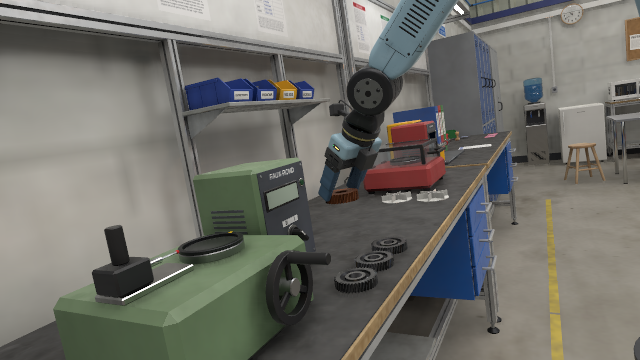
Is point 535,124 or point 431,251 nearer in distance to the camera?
point 431,251

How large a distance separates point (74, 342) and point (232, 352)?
0.733ft

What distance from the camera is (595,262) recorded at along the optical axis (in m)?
2.690

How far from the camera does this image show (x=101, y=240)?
3.448 ft

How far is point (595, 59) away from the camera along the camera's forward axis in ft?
20.452

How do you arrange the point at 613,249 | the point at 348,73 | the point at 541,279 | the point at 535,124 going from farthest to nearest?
the point at 535,124 → the point at 613,249 → the point at 541,279 → the point at 348,73

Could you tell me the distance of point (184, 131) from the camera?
3.899 ft

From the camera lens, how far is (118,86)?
1123 millimetres

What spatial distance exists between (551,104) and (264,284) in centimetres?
728.5

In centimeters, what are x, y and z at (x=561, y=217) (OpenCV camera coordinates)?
(222.0, 34.5, 372.6)

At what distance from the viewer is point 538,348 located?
188.5 cm

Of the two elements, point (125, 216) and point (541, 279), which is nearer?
point (125, 216)

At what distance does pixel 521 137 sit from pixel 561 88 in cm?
95.6

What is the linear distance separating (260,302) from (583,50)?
290.82 inches

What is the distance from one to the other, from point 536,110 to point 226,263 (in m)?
7.007

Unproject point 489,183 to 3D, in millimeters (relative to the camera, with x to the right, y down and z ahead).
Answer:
(1394, 29, 3332)

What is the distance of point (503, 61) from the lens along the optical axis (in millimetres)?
6829

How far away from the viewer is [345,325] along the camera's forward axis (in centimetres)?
63.6

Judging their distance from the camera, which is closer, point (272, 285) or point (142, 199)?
point (272, 285)

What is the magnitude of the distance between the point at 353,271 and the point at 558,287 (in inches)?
85.22

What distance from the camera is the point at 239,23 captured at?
145.7cm

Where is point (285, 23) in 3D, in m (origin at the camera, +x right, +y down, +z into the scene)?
(-0.147, -0.666, 1.723)

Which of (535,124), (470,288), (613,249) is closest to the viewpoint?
(470,288)
